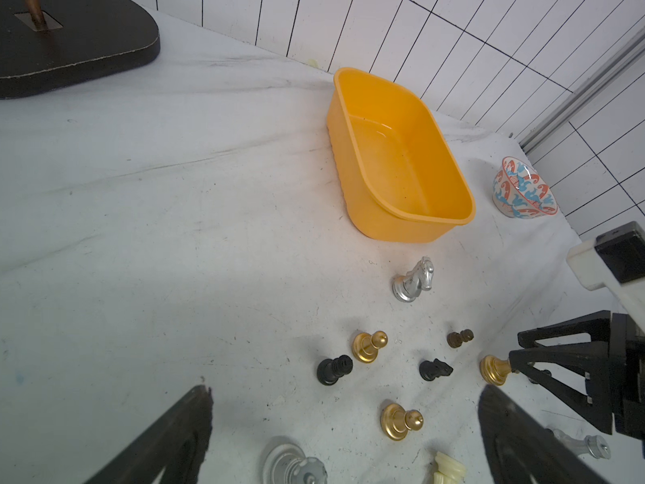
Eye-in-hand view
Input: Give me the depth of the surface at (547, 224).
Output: 517 mm
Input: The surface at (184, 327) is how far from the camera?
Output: 209 mm
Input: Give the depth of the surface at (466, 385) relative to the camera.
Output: 273 mm
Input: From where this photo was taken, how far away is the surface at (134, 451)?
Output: 69 mm
